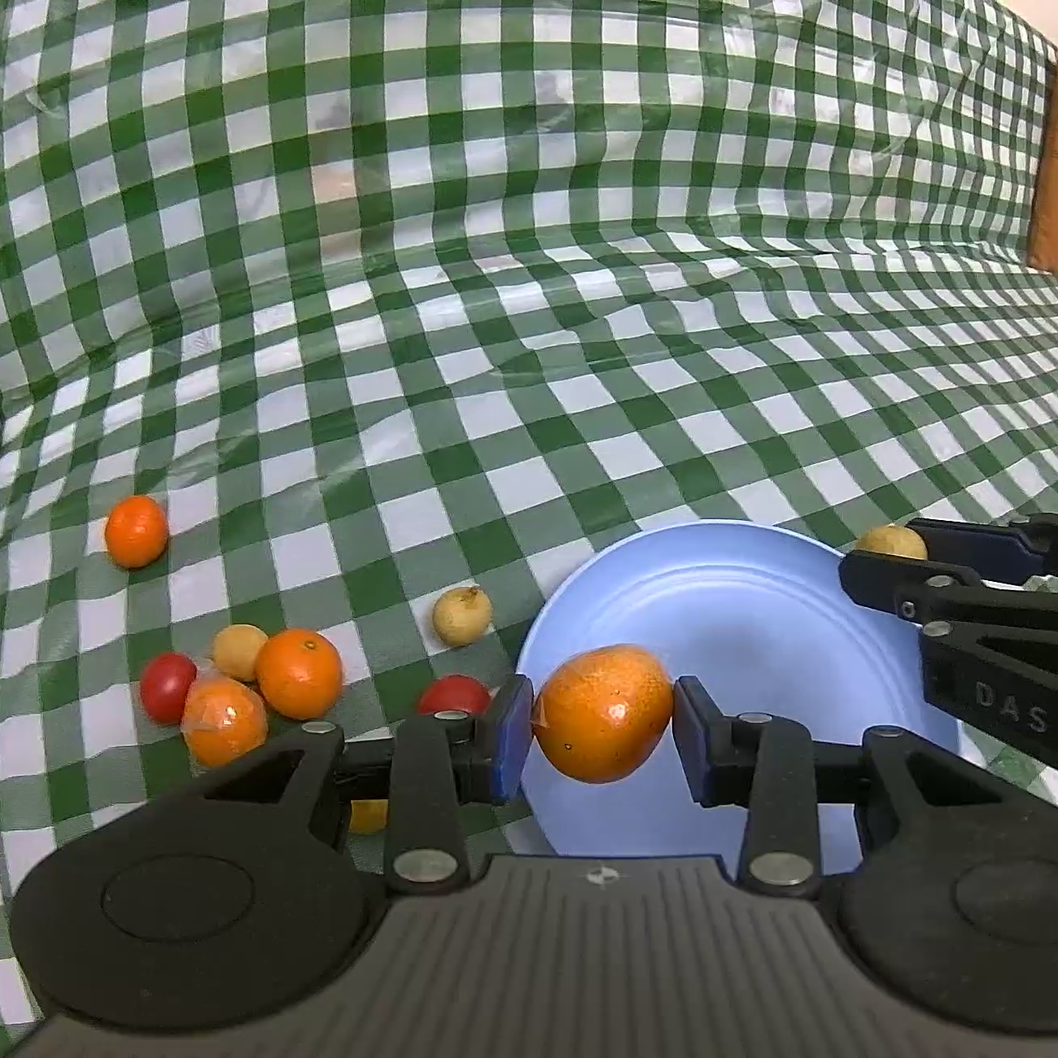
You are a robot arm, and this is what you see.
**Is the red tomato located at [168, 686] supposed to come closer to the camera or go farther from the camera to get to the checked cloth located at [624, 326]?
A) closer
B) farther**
B)

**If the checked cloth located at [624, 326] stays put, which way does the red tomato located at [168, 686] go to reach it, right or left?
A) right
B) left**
A)

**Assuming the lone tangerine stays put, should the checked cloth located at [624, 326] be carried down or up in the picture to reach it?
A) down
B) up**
A)

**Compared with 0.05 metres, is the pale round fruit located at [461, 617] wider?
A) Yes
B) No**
B)

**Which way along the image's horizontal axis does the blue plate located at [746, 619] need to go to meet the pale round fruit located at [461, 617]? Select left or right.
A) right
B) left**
B)

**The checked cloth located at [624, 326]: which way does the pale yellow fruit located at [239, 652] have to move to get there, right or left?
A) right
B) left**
A)

